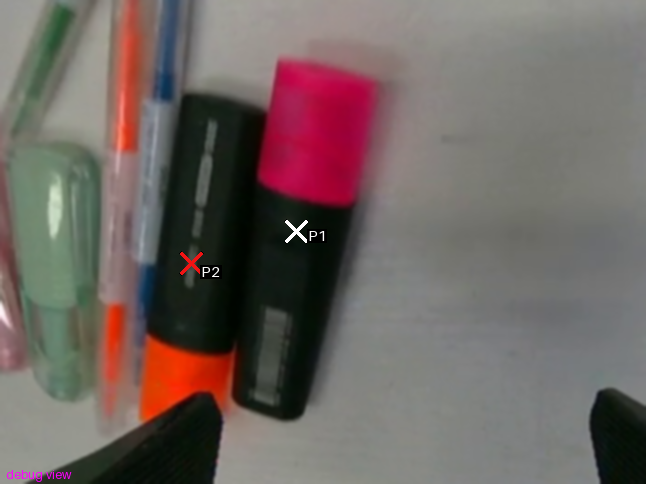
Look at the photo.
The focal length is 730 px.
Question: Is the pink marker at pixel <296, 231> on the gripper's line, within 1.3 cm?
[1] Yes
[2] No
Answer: [2] No

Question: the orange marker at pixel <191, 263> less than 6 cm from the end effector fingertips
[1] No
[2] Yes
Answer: [1] No

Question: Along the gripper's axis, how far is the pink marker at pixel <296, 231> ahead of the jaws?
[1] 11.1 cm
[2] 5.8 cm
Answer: [2] 5.8 cm

